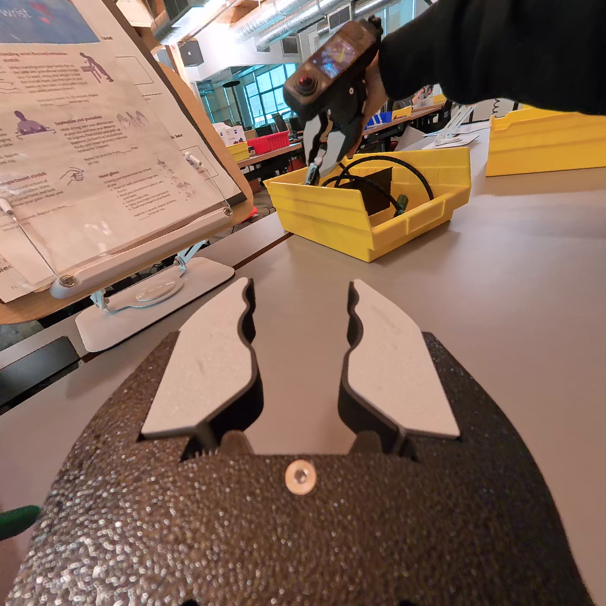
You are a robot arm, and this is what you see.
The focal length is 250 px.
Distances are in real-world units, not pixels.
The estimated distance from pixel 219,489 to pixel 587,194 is 609 mm.
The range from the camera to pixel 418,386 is 71 mm.
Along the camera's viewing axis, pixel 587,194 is 395 mm out.
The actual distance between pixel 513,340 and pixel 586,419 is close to 68 mm.
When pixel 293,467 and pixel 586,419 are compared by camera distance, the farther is pixel 586,419.
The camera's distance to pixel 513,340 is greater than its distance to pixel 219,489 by 163 mm.
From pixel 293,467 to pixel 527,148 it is 739 mm.
